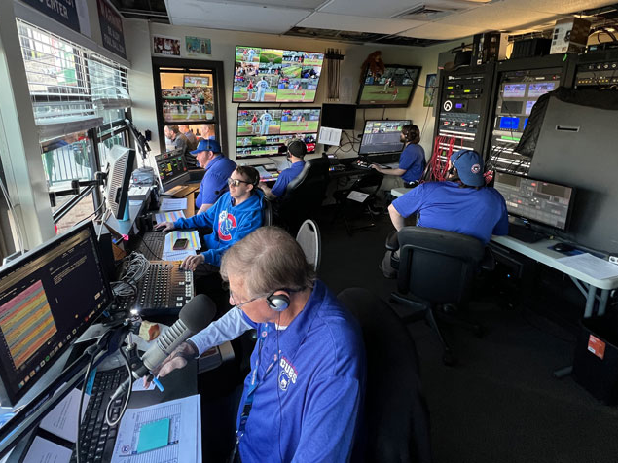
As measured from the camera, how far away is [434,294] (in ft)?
7.72

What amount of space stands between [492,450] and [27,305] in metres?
2.03

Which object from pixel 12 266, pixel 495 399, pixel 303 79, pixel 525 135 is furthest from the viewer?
pixel 303 79

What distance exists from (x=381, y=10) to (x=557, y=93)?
1.42 metres

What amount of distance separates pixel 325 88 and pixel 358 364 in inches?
179

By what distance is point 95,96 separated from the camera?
2488 millimetres

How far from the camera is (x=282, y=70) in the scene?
4.34m

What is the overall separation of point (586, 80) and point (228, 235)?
2.71m

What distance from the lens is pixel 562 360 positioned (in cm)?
248

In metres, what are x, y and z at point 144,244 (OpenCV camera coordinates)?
(-0.98, 0.08, 2.12)

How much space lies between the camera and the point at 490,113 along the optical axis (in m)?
3.47

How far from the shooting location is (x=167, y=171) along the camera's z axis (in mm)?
3444

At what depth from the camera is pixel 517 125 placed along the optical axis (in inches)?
128

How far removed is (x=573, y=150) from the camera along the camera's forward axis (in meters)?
2.64

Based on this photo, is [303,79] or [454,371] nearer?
[454,371]

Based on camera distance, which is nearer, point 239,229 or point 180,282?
point 180,282

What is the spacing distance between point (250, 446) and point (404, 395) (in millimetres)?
556

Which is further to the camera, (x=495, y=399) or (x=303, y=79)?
(x=303, y=79)

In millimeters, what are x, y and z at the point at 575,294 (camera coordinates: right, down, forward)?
(1920, 454, 2762)

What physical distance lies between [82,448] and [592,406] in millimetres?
2486

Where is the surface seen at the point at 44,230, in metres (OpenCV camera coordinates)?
(-1.01, -0.01, 1.35)

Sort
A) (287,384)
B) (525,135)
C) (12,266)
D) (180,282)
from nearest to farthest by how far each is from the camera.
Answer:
(12,266) < (287,384) < (180,282) < (525,135)

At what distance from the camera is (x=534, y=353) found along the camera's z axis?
2527 mm
